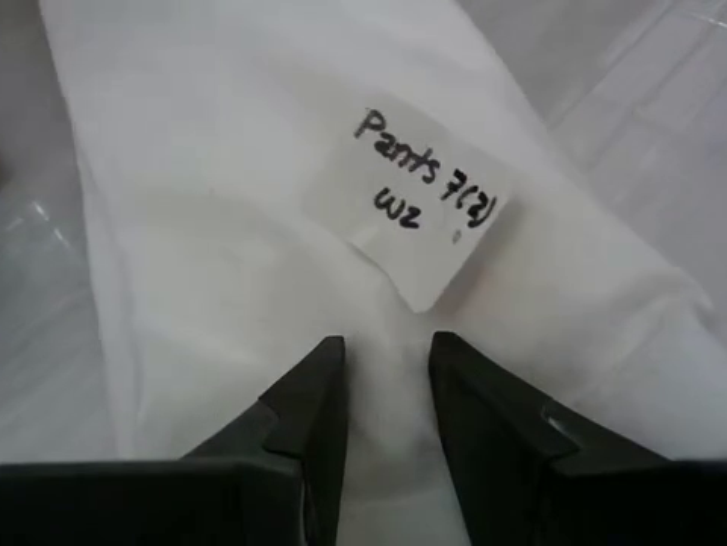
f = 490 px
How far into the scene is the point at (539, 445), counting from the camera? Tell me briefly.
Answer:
6.2 centimeters.
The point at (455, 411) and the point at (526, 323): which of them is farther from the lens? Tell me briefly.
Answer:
The point at (526, 323) is farther.
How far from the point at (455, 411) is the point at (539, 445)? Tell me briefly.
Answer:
I'd say 2.8 centimeters.
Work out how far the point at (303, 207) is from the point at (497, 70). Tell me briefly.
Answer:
Around 6.4 centimeters.
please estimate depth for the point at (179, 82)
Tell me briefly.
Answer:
Roughly 14.6 centimeters.
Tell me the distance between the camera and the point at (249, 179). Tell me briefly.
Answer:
The camera is 12.8 centimeters from the point at (249, 179).
